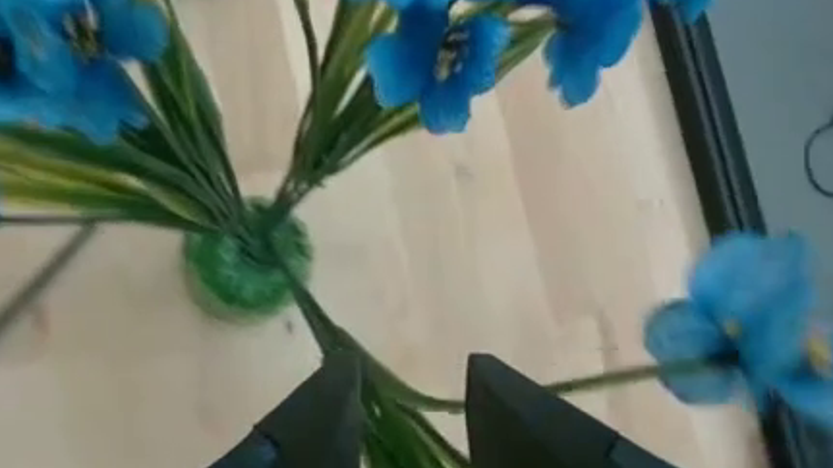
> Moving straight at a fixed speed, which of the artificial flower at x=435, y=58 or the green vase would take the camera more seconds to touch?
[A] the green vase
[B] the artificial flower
A
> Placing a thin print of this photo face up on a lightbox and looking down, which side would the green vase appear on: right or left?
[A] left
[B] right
A
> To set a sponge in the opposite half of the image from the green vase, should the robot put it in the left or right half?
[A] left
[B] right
B
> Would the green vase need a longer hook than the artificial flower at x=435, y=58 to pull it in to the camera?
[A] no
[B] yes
B
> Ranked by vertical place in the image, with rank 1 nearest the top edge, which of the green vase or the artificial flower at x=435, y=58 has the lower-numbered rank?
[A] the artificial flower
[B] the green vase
A
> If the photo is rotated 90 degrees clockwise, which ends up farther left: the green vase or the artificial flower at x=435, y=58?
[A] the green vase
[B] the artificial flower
A
